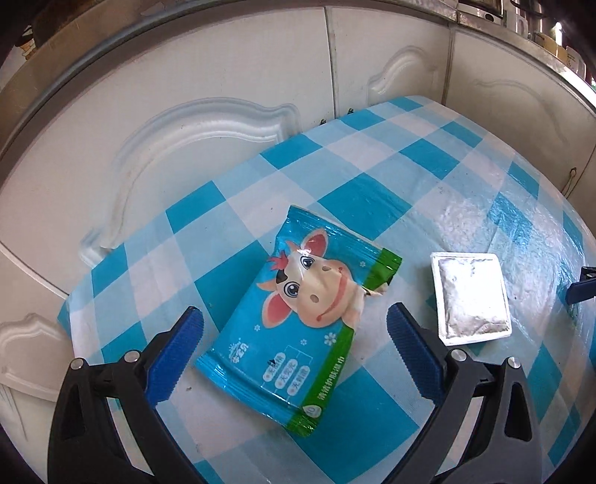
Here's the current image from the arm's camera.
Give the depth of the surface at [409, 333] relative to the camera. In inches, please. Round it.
3 inches
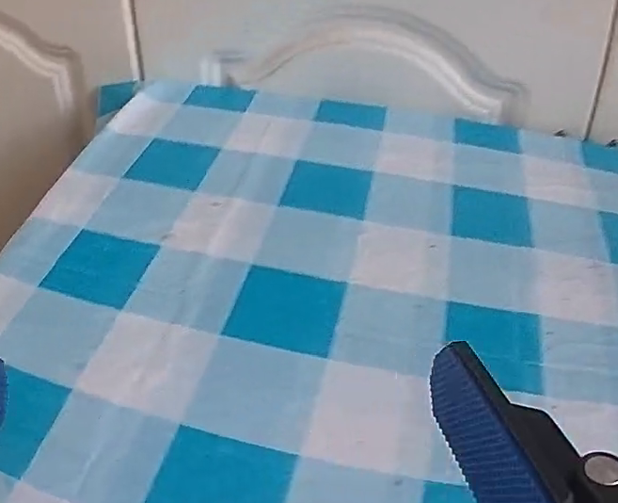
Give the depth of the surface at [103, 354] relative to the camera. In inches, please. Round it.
11 inches
